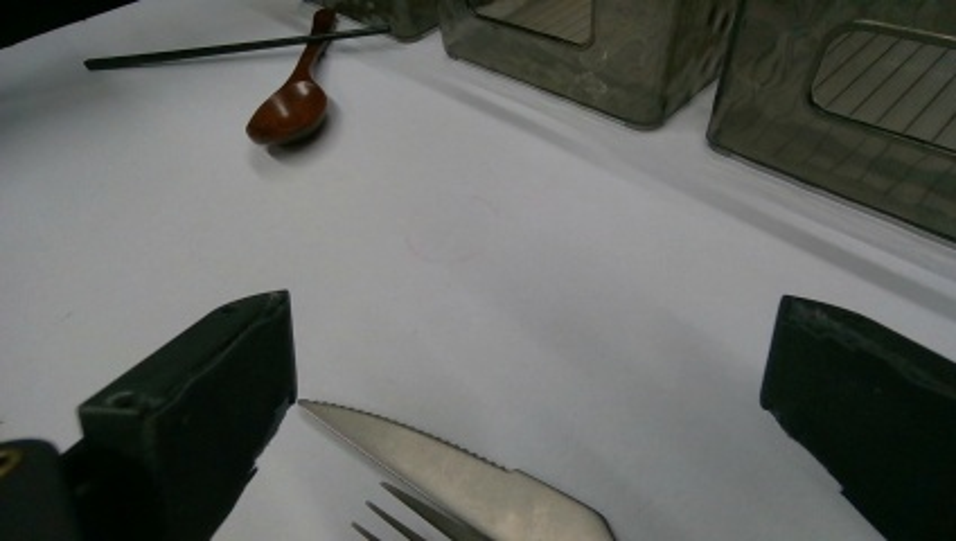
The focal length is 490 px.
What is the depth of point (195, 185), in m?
0.25
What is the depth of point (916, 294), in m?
0.15
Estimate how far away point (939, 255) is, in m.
0.16
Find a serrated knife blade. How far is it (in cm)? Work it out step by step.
Position in the image: (508, 503)
Opposite edges: (441, 505), (464, 449)
Span in the image = sqrt((464 - 441)^2 + (505 - 449)^2) = 61 px
Real span ≈ 1.6 cm
Distance from the camera = focal length * real span / span in the image = 490 * 1.6 / 61 = 12.9 cm
